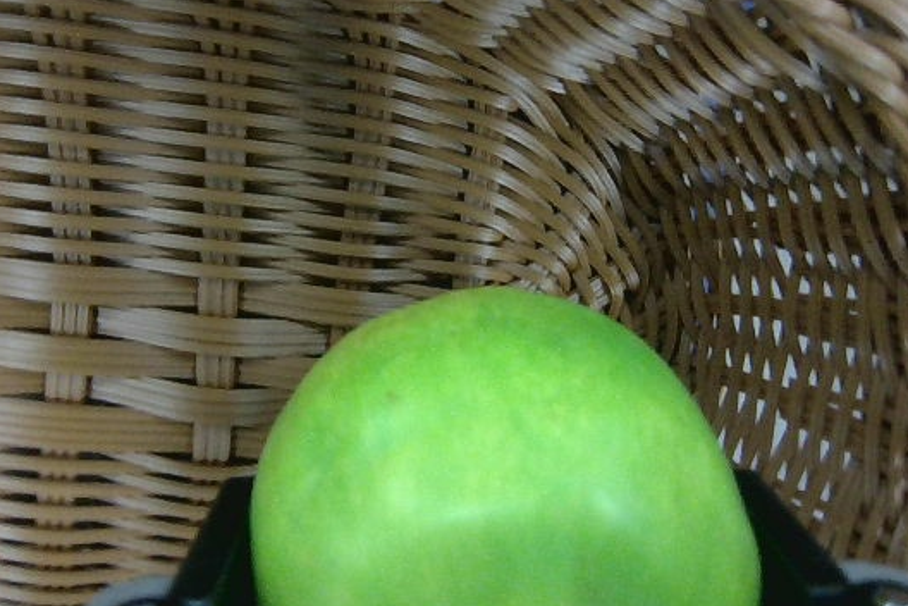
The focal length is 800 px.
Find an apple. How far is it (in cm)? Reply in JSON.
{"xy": [489, 458], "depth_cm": 12.4}
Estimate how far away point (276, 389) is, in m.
0.192
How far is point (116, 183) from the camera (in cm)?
17.8
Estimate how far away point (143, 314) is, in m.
0.182
